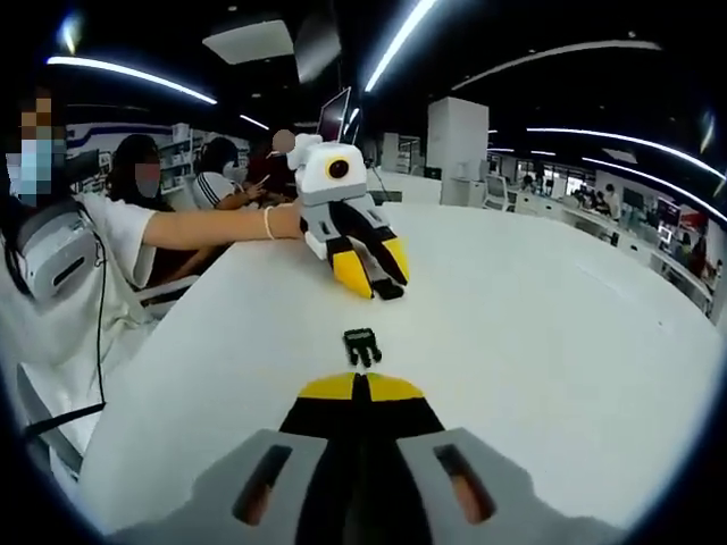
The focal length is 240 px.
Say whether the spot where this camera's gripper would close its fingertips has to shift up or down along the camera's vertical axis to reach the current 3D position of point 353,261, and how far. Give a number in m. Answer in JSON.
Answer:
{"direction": "up", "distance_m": 0.065}

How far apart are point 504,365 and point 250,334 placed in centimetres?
19.1

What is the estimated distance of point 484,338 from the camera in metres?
0.170

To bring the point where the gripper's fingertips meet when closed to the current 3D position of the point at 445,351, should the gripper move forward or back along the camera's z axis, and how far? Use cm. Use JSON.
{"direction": "forward", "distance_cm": 3.2}

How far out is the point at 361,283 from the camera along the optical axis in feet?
0.714

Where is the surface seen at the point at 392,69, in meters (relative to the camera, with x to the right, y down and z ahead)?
(0.540, -3.633, 3.157)

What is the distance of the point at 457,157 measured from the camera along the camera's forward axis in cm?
404.0

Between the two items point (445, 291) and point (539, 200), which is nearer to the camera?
point (445, 291)

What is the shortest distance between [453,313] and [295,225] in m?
0.252

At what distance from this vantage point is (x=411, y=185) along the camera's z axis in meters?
2.118

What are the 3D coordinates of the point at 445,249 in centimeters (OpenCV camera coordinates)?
(12.8, -3.6, 35.4)

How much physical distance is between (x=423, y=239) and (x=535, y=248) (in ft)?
0.838

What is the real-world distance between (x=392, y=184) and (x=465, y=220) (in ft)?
5.556

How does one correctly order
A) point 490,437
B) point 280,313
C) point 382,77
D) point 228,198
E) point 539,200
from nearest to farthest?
point 490,437 < point 280,313 < point 228,198 < point 539,200 < point 382,77

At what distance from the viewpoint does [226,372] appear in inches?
5.10

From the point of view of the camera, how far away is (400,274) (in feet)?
0.754

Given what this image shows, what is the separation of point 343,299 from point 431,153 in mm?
5235

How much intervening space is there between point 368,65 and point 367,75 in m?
0.382

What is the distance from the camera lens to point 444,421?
108 millimetres

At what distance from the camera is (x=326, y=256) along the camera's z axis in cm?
23.8

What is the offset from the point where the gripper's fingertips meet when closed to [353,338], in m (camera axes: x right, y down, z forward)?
(-0.017, -0.008, 0.040)

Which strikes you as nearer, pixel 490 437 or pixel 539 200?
pixel 490 437

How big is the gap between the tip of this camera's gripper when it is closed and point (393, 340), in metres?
0.046

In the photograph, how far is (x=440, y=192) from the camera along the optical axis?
2.165 m

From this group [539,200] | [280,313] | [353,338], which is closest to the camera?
[353,338]

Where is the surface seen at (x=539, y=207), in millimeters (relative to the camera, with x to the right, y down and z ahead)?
(2117, -784, 2245)

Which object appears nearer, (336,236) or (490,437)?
(490,437)
